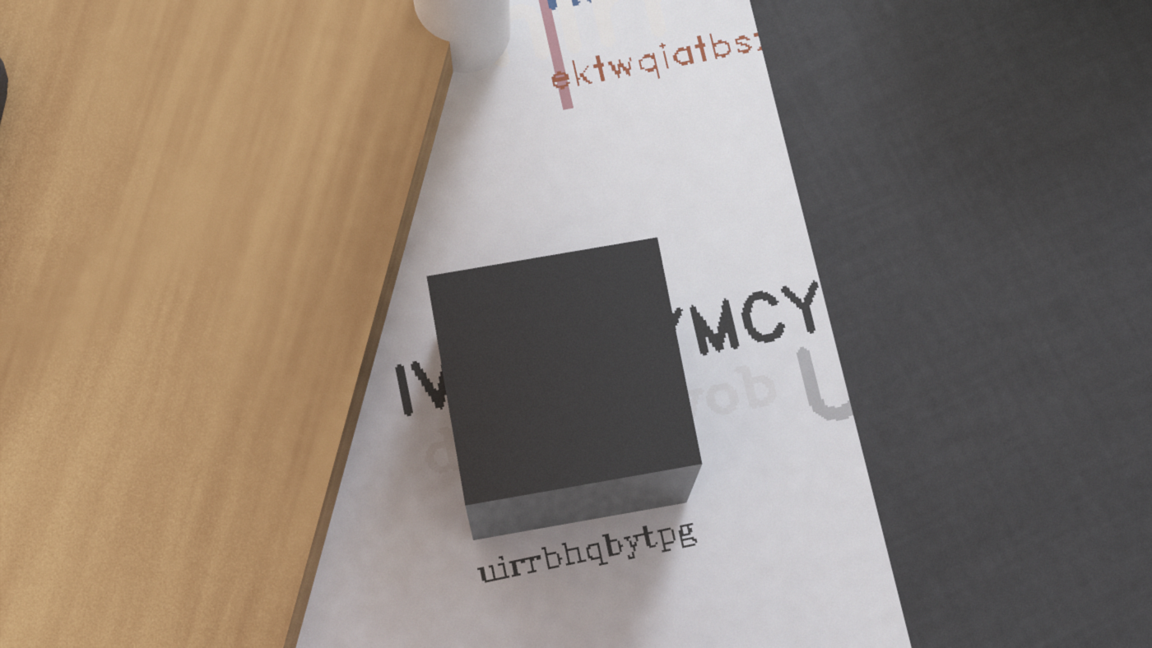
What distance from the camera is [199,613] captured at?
33.3 centimetres

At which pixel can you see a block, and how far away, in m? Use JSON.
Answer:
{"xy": [564, 387], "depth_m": 0.320}

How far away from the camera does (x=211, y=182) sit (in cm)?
35.1

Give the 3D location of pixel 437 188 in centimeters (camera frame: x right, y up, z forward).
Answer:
(-2.4, 2.4, 36.6)

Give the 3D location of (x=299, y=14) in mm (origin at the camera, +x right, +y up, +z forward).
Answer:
(-47, 53, 358)

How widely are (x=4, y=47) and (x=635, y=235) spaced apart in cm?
11.2

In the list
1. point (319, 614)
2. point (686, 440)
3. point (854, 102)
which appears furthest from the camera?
point (854, 102)

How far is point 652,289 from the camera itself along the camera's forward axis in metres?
0.32

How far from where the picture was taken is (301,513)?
0.34 meters

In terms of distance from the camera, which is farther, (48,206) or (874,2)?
(874,2)

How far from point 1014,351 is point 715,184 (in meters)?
0.06

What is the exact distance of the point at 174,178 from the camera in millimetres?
351

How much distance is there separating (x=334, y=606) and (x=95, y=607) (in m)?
0.04

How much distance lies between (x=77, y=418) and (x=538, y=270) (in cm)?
8.0

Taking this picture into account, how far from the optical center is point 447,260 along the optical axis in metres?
0.36

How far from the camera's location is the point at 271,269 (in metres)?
0.35

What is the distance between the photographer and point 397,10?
35.9 centimetres

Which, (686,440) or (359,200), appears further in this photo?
(359,200)
